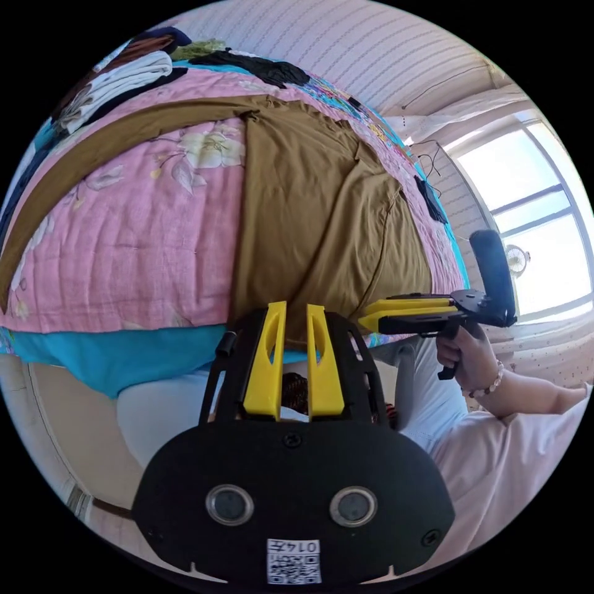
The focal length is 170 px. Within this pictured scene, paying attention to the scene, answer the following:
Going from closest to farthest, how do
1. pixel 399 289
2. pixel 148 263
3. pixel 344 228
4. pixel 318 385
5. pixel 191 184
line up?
pixel 318 385
pixel 148 263
pixel 191 184
pixel 344 228
pixel 399 289

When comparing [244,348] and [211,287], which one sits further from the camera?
[211,287]

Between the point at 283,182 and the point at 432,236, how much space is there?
56.8 cm

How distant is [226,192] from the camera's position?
0.524ft

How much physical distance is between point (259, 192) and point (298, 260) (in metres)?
0.093

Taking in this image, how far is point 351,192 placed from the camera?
26.5 cm

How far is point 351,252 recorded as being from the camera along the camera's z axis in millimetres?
230

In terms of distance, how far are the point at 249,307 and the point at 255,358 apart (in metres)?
0.092

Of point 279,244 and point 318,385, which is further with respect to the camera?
point 279,244

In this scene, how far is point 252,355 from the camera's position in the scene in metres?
0.080

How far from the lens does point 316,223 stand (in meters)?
0.206

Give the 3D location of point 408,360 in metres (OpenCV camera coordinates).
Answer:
(0.314, 0.162, 0.428)

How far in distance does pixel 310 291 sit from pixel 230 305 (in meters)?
0.086

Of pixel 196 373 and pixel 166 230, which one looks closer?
pixel 166 230

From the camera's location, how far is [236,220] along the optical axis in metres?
0.161

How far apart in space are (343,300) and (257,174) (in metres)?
0.191

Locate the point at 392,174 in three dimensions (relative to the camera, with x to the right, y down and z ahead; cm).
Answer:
(32.2, -44.6, 45.1)

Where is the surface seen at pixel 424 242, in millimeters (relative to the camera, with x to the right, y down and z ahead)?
(368, -178, 415)

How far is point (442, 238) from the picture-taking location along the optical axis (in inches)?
23.23

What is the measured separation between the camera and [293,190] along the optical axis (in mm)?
199

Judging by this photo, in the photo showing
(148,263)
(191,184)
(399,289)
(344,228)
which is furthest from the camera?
(399,289)

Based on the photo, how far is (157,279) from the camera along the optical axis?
12.0 cm

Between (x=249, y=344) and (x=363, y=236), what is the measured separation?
0.794ft
